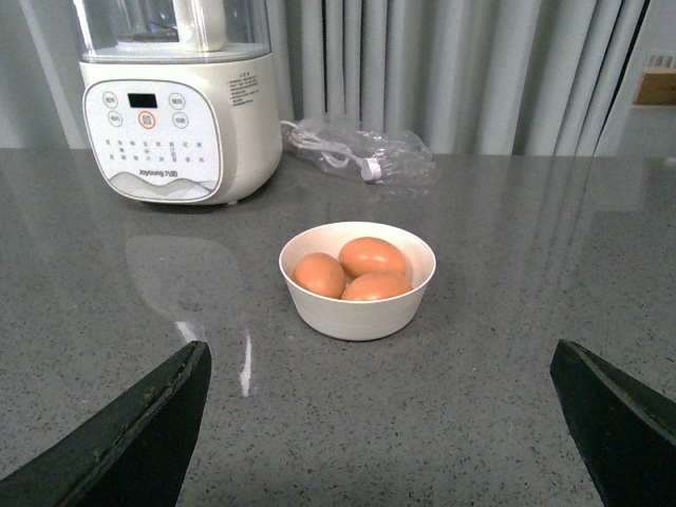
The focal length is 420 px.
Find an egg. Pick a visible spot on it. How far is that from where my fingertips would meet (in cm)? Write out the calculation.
Where the fingertips would meet: at (372, 353), depth ≈ 10.0 cm
Egg: at (318, 274), depth ≈ 31.3 cm
Ahead = object depth − fingertip depth = 31.3 − 10.0 = 21.3 cm
Right of the fingertips ≈ -2.3 cm
Down from the fingertips ≈ -1.1 cm
Straight-line distance = √(ahead² + right² + down²) = √(21.3² + (-2.3)² + (-1.1)²) = 21.5 cm
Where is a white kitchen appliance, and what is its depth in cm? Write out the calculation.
Pixel: (180, 102)
Opposite edges: (84, 108), (274, 90)
Apparent size = √((274 − 84)² + (108 − 90)²) = 191 px
Physical size ≈ 20.9 cm
Distance = focal length × physical size / apparent size = 420 × 20.9 / 191 = 46.0 cm
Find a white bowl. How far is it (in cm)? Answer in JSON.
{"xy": [355, 321], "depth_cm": 28.6}
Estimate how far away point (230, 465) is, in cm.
22.6
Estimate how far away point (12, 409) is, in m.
0.257
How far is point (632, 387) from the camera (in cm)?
8.0
